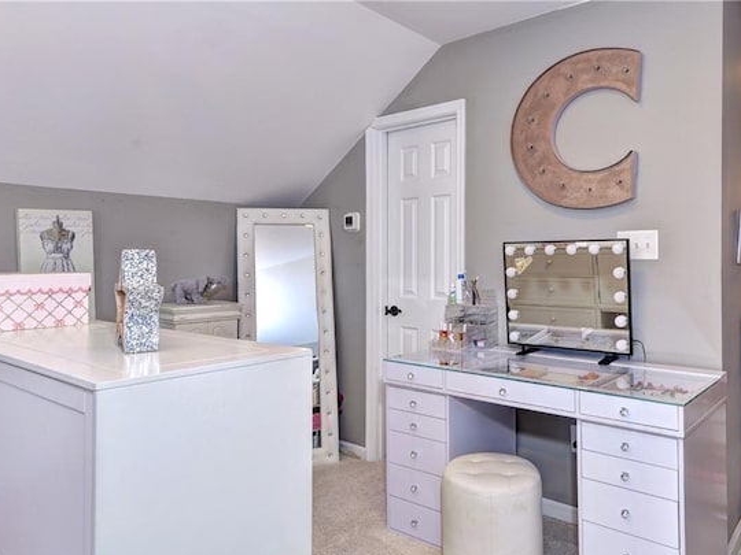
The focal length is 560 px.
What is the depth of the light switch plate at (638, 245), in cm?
243.9
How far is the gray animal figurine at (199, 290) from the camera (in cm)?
332.0
